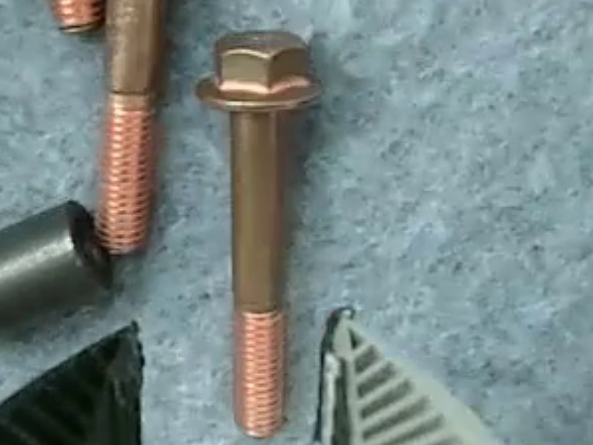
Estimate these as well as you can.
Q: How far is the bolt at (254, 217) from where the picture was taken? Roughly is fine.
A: 150 mm
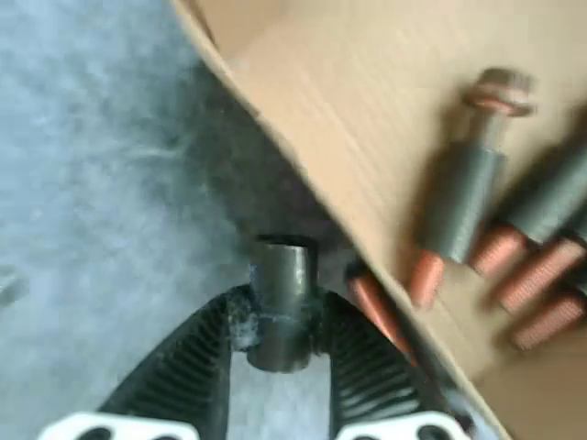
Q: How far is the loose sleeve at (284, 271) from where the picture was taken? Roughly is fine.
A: 104 mm
